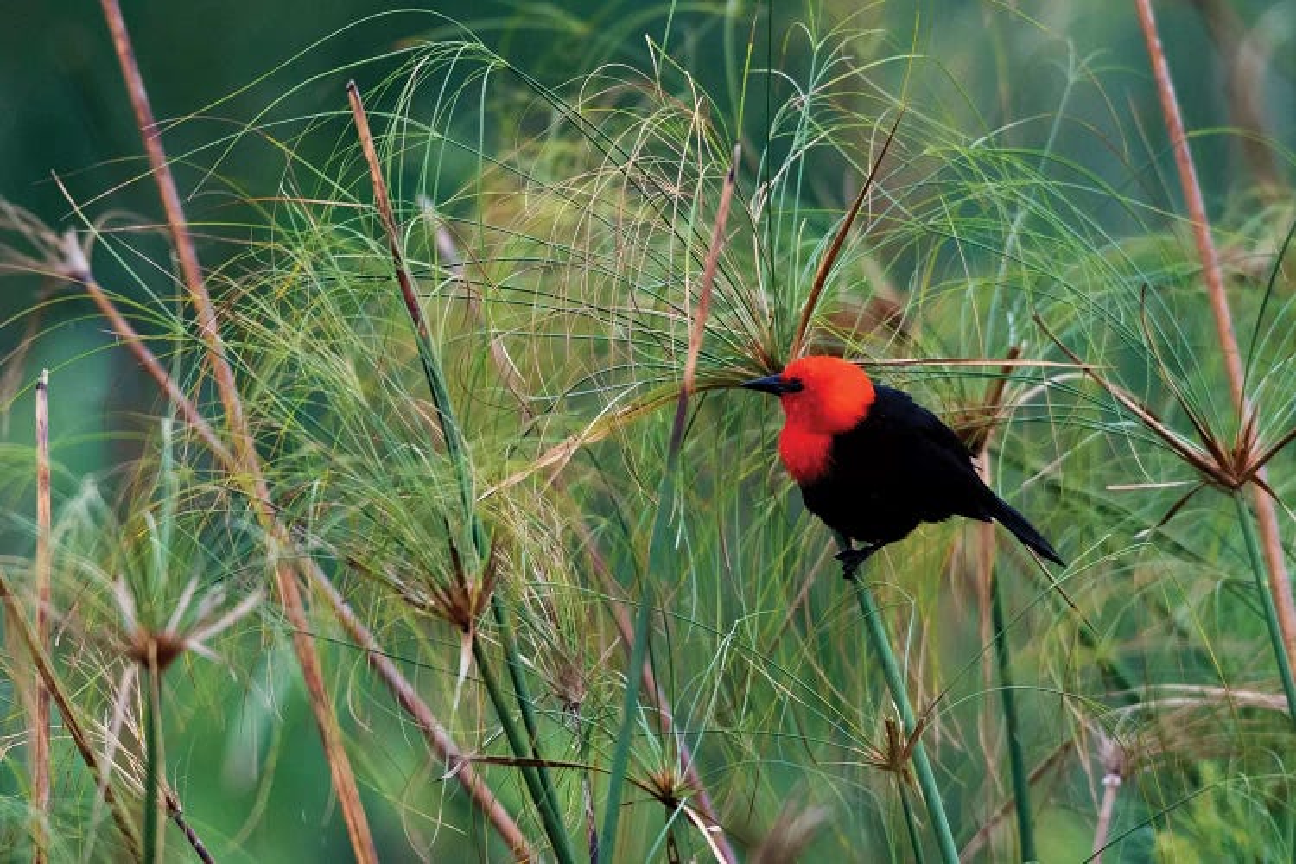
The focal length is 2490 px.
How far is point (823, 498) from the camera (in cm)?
181.2
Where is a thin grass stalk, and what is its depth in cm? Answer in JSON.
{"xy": [465, 482], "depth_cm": 156.5}
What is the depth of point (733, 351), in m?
1.725
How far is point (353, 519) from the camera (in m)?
1.651
